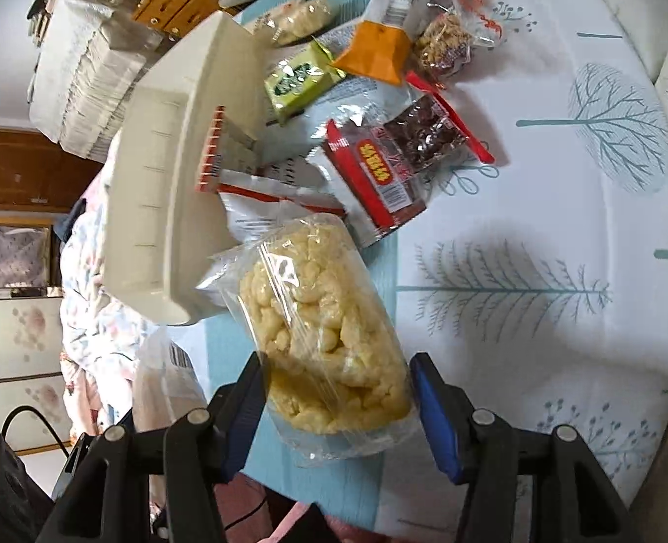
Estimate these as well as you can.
Operator: What is the distance between the camera and point [241, 193]?
Robot: 197 mm
Operator: Which has the larger distance to the camera, point [257, 66] or point [552, 187]?
Robot: point [257, 66]
Operator: Range to point [286, 124]?
Robot: 234 mm
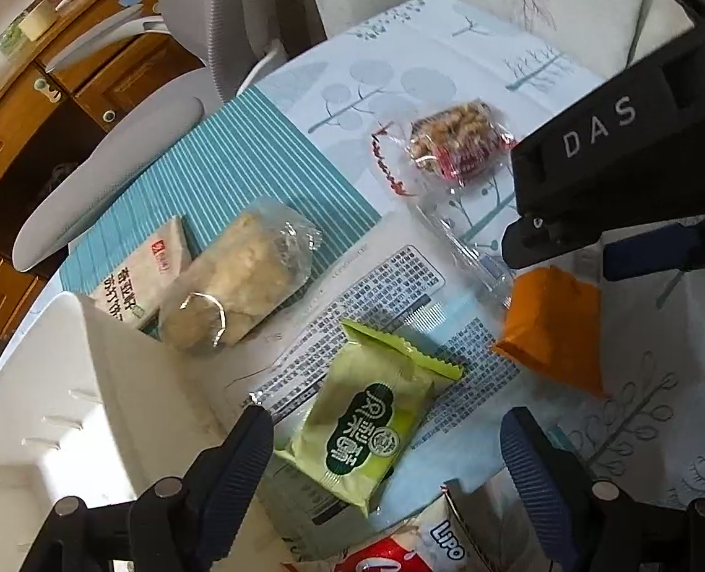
Operator: What is the distance between the camera and point [359, 20]?
Robot: 311 mm
Operator: Which has the larger distance to the camera, point [226, 301] or point [257, 64]?
Robot: point [257, 64]
Operator: Range to point [679, 250]?
Robot: 112 mm
